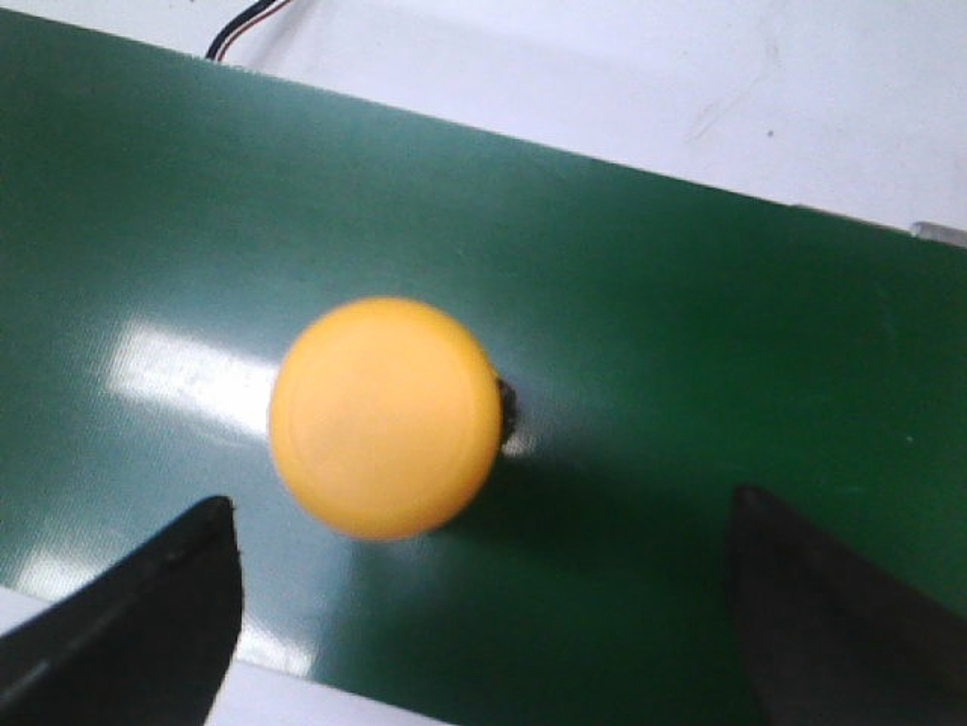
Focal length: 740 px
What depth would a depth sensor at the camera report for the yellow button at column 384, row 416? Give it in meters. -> About 0.109 m.
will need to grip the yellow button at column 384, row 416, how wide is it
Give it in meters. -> About 0.035 m, judging by the image.
